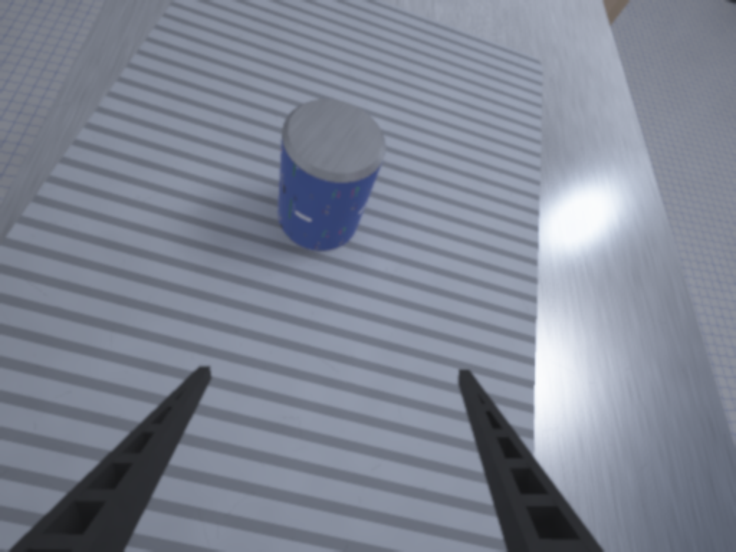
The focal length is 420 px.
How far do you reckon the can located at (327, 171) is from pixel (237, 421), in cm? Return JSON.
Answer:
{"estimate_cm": 19.0}
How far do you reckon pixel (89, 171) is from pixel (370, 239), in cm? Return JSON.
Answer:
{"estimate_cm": 24.9}
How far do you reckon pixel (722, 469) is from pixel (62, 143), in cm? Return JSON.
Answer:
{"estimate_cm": 65.2}
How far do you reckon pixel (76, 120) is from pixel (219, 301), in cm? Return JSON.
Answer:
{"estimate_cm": 21.9}
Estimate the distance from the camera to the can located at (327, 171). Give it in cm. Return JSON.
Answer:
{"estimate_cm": 27.9}
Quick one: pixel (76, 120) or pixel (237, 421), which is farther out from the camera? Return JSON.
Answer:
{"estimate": "pixel (76, 120)"}
